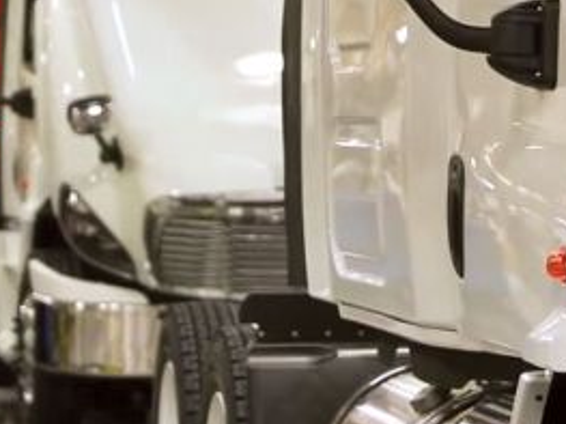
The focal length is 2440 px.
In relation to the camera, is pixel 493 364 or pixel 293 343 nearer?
pixel 493 364

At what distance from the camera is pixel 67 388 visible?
36.1ft

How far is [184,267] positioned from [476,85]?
196 inches

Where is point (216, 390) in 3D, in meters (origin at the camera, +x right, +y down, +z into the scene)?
(-0.21, 0.58, 7.89)

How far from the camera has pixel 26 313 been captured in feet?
36.1

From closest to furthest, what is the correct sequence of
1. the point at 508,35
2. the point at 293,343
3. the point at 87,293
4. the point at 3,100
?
the point at 508,35, the point at 293,343, the point at 87,293, the point at 3,100

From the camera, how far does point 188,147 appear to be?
33.9ft

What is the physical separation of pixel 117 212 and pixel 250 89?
2.57ft

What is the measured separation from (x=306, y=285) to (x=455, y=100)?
1581mm

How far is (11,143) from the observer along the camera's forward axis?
488 inches

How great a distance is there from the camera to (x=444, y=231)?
18.0ft

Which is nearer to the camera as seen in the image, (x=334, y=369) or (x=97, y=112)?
(x=334, y=369)

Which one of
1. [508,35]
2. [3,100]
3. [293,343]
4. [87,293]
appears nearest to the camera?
[508,35]

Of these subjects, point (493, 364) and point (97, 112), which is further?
point (97, 112)

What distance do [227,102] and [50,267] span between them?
43.2 inches

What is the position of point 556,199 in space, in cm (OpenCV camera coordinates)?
(52, -2, 463)

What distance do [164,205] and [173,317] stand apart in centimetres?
156

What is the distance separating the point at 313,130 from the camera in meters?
6.57

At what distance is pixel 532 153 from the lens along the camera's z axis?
189 inches

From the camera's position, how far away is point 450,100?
5.35 metres

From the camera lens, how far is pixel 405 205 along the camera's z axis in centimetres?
573

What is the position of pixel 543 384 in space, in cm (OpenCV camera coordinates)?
(51, 33, 473)

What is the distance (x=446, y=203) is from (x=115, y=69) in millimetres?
5282
